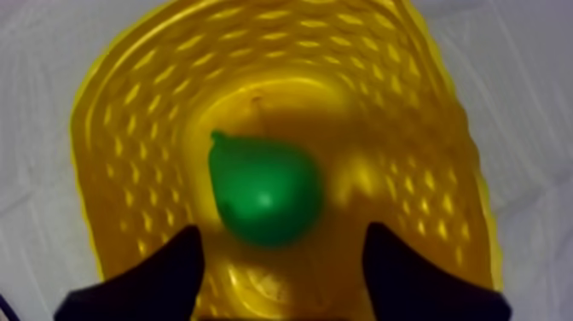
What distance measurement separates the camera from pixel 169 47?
166 mm

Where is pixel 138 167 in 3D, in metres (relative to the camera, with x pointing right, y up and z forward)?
(-0.092, -0.003, 0.179)

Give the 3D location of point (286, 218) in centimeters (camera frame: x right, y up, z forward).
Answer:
(-0.6, -3.3, 19.3)

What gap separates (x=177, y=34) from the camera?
0.533 feet

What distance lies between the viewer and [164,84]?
0.611 feet

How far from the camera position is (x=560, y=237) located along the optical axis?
8.77 inches

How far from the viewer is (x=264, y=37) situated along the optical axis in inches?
7.73

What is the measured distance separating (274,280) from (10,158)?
0.285 metres

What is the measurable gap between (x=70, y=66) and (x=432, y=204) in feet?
1.054

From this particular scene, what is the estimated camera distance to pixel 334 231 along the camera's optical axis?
22.8cm

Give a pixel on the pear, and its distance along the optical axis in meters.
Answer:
(264, 192), 0.190 meters

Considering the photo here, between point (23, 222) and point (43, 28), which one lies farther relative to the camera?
point (43, 28)

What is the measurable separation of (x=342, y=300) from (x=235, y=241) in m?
0.088

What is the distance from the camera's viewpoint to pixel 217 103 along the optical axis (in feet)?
0.776

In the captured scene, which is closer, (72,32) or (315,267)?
(315,267)

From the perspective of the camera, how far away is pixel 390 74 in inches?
7.16

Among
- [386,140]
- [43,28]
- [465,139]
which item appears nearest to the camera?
[465,139]

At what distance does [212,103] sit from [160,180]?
0.228ft
